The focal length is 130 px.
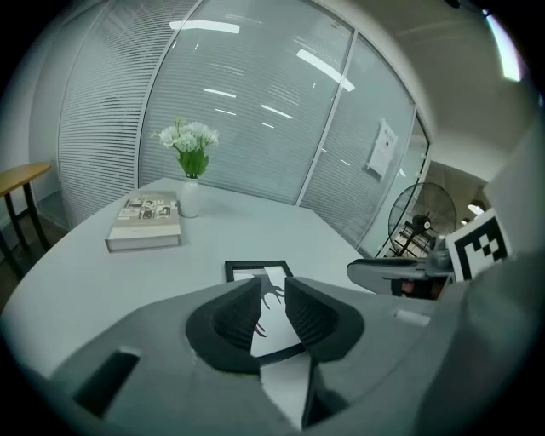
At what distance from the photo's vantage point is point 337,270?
374mm

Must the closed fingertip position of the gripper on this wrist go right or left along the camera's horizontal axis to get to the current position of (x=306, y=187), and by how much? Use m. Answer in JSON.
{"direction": "right", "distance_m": 0.221}

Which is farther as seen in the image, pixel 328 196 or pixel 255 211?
pixel 328 196

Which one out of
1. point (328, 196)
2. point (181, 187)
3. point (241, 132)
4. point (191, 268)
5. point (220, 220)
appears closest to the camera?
point (191, 268)

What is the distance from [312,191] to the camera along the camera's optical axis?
923 millimetres

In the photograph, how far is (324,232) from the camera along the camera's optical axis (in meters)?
0.63

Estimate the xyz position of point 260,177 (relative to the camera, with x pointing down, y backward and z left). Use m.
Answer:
(-0.243, -0.775, 0.082)

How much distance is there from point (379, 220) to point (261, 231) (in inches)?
65.70

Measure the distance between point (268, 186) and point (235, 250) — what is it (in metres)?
0.57

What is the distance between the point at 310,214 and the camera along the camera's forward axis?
0.83 metres

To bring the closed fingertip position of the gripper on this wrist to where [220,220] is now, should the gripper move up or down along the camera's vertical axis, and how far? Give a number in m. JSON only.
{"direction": "up", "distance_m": 0.041}

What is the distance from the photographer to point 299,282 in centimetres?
9.7

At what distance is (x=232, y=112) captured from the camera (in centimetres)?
56.4

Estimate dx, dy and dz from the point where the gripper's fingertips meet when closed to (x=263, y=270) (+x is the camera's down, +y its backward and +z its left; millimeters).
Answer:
(74, -181, 31)

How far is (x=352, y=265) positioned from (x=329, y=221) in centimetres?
104.5

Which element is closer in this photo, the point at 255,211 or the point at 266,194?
the point at 255,211

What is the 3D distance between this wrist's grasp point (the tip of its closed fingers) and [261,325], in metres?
0.15

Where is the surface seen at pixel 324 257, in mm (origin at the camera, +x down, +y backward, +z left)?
(143, -420, -179)

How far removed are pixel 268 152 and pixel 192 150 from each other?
52.0 cm

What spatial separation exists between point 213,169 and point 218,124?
0.25 metres

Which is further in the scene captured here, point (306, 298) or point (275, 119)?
point (275, 119)

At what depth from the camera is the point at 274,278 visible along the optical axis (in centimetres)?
27.9

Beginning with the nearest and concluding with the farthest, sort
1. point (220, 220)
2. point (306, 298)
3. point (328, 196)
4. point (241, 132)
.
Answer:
point (306, 298) < point (220, 220) < point (241, 132) < point (328, 196)

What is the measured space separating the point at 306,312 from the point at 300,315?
0.49 inches

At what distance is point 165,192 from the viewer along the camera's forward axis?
385mm

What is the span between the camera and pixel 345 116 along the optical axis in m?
0.71

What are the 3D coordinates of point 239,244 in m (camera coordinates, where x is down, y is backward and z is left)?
(0.079, -0.350, 0.094)
